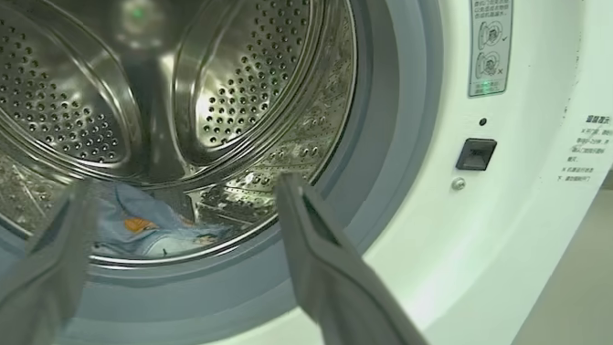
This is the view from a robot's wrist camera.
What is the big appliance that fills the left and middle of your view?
A front-loading washing machine

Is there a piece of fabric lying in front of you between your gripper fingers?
Yes, a bluish piece of fabric is lying there.

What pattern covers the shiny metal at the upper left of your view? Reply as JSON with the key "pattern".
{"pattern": "small round holes"}

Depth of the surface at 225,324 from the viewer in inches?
12.8

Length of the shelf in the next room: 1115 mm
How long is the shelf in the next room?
1115 mm

